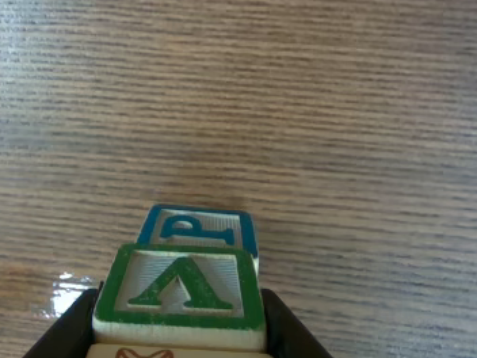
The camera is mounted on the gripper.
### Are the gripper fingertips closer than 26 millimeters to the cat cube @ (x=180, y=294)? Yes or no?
Yes.

